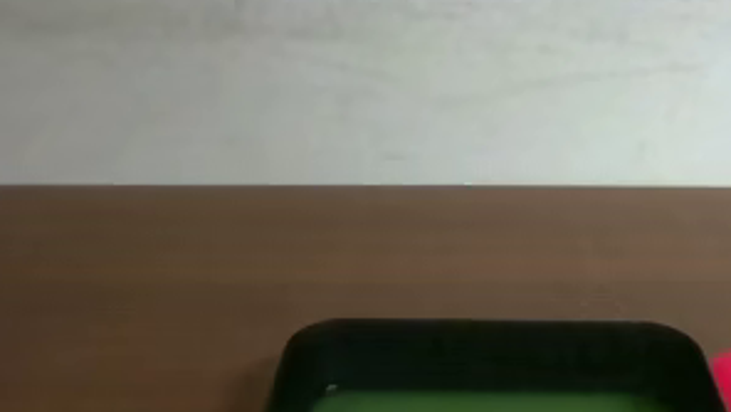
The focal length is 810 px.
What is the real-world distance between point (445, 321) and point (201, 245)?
0.235m

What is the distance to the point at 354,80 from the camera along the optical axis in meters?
0.610

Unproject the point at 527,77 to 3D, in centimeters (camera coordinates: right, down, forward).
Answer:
(12.1, -9.4, 59.4)

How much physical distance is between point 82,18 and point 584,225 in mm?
385

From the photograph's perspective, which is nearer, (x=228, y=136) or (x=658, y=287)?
(x=658, y=287)

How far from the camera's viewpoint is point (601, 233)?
0.544 m

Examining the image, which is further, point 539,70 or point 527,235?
point 539,70

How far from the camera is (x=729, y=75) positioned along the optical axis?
0.575 m

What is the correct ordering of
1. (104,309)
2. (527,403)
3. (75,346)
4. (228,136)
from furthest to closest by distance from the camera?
(228,136) → (104,309) → (75,346) → (527,403)

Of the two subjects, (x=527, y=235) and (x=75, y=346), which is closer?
(x=75, y=346)

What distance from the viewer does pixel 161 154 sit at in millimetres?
652

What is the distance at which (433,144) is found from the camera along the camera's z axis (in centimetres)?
62.4

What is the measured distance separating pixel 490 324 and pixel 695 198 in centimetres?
29.6

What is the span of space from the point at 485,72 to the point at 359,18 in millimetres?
98

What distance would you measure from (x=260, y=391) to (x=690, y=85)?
390 millimetres

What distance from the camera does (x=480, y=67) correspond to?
0.596m

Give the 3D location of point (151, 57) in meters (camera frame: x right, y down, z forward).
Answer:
(-0.152, -0.105, 0.621)

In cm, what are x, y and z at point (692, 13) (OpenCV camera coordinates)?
(23.3, -13.7, 56.0)

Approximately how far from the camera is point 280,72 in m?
0.614

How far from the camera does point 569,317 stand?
44.7 cm

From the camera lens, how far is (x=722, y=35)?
22.20 inches

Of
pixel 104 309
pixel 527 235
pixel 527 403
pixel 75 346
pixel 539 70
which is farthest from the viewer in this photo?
pixel 539 70
